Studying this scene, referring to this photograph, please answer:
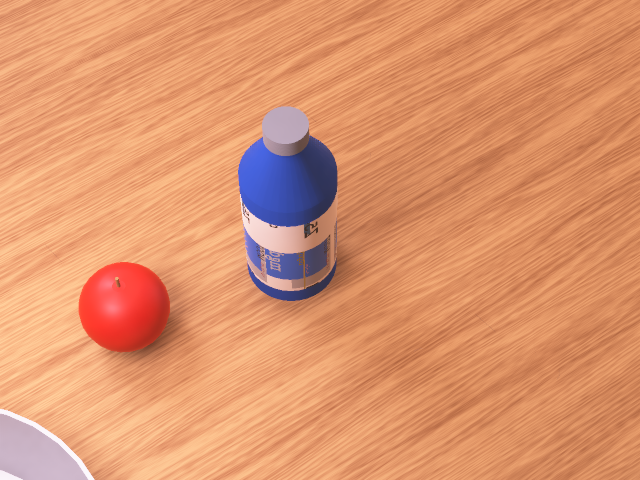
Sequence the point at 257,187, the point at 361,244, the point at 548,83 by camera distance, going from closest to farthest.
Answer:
the point at 257,187 → the point at 361,244 → the point at 548,83

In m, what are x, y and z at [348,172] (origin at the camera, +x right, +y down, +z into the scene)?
(0.022, -0.053, 1.010)

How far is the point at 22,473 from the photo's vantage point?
2.854 ft

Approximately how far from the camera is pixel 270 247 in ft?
2.922

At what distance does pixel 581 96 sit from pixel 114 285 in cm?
41.4

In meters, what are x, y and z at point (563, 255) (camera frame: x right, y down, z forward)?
(0.182, 0.012, 0.968)

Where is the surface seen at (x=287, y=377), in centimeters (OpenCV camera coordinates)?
(-2.3, 9.7, 91.6)

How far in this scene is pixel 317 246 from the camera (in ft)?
2.942

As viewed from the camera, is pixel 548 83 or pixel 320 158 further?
pixel 548 83

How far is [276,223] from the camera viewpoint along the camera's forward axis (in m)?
0.862

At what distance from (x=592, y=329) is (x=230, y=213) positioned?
28.4cm

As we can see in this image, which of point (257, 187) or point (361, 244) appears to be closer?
point (257, 187)

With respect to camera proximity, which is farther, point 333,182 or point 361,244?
point 361,244

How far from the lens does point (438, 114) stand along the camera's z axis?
103.9 centimetres

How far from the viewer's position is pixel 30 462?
2.830 feet

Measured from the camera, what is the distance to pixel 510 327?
3.071 ft

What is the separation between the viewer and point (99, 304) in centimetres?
88.6

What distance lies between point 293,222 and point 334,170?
4.4 cm

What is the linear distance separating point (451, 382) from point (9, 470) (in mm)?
309

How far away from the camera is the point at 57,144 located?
102.6 centimetres

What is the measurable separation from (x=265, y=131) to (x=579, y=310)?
282mm

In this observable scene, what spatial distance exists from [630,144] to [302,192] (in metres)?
0.315

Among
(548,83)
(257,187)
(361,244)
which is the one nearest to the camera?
(257,187)
